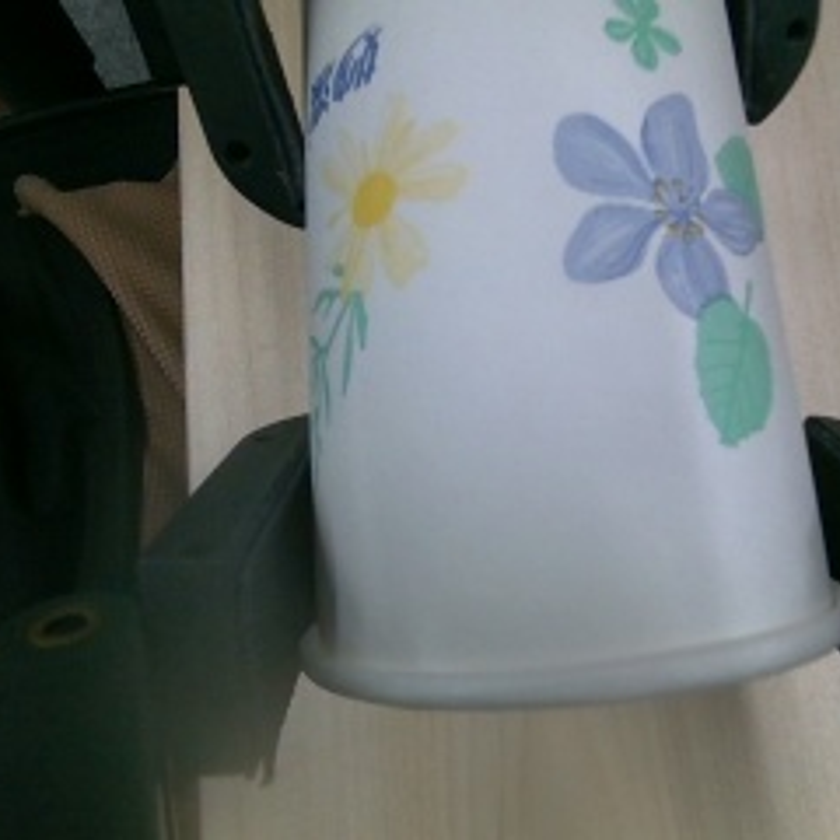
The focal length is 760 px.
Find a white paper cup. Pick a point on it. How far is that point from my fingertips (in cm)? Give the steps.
Where the fingertips would meet: pixel (559, 463), depth ≈ 11.2 cm
White paper cup: pixel (575, 551), depth ≈ 5.9 cm
Forward = object depth - fingertip depth = 5.9 - 11.2 = -5.3 cm
Right of the fingertips ≈ -0.3 cm
Down from the fingertips ≈ 0.4 cm
Total distance = √(forward² + right² + down²) = √((-5.3)² + (-0.3)² + 0.4²) = 5.3 cm
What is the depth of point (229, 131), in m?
0.089
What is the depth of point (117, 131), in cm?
36.3
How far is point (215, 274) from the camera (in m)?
0.170
